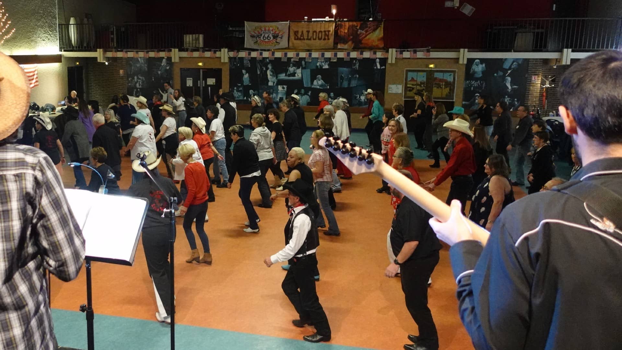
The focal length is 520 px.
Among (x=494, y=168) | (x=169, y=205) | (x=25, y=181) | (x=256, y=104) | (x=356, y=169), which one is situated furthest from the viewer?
(x=256, y=104)

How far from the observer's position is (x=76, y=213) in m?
3.36

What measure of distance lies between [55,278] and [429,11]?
18.2 metres

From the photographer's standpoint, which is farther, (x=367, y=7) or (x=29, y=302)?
(x=367, y=7)

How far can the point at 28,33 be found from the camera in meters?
16.7

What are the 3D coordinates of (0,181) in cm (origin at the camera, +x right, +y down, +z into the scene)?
(-89, 2, 148)

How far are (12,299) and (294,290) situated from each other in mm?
3497

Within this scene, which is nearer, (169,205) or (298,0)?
(169,205)

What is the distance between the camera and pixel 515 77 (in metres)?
18.1

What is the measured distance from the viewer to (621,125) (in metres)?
1.23

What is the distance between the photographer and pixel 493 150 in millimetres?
14836

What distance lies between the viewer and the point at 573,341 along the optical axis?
1199mm

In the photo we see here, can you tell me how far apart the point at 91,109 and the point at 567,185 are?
1396 centimetres

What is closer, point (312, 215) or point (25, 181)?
point (25, 181)

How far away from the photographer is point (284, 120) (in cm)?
1076

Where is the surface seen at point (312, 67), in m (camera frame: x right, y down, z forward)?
(0.04, -4.02, 19.25)

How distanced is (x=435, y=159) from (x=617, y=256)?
37.6 feet

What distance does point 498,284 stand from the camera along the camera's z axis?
1.25 meters

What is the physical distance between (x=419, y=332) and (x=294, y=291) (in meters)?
1.19

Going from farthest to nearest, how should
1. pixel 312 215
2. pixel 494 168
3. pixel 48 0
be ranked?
pixel 48 0 → pixel 494 168 → pixel 312 215

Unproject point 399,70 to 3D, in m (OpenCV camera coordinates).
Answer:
(3.13, -3.72, 18.27)

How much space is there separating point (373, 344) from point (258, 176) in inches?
158

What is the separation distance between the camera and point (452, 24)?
65.6 ft
